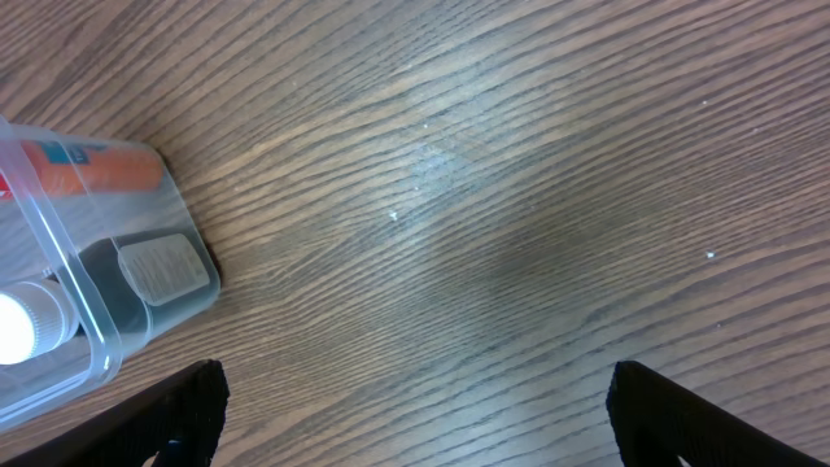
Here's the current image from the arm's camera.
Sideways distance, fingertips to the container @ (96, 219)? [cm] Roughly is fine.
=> 15cm to the left
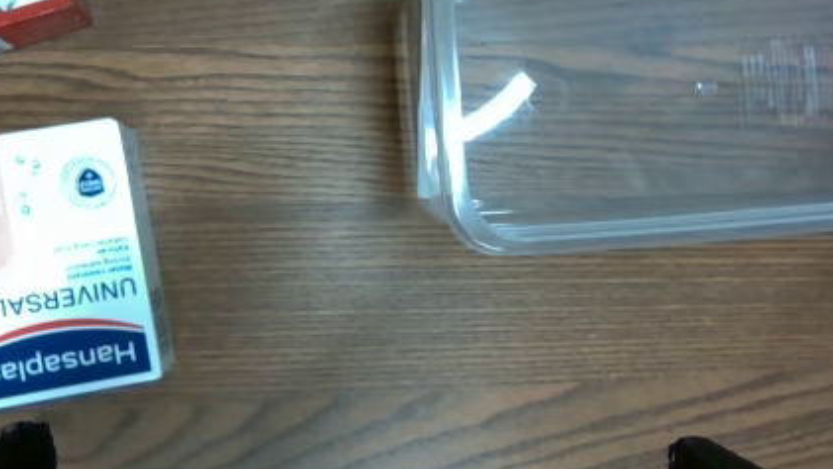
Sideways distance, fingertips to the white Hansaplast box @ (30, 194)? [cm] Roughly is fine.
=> 13cm to the left
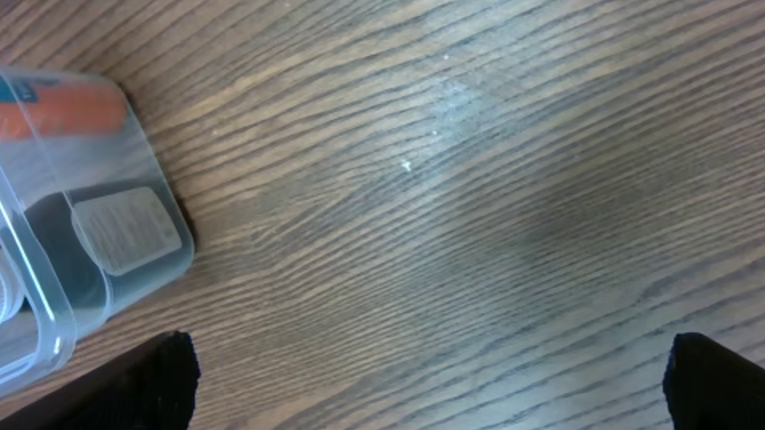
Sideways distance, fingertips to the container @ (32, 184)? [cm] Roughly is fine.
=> 15cm to the left
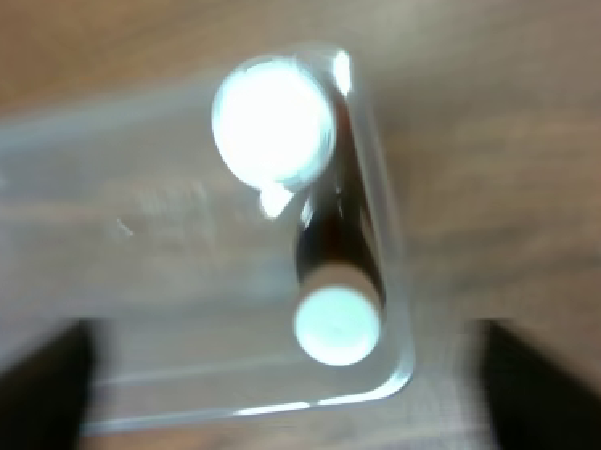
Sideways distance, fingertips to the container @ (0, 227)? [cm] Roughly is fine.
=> 18cm to the left
